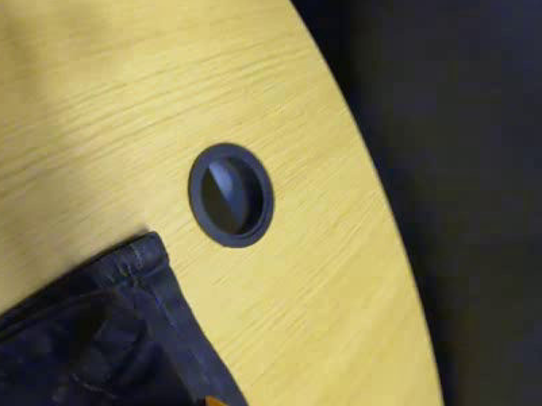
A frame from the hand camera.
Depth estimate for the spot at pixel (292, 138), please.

276 mm.

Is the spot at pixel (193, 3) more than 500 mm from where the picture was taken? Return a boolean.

False

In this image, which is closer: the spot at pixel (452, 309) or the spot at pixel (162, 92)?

The spot at pixel (162, 92).

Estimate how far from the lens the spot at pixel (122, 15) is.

197 mm.

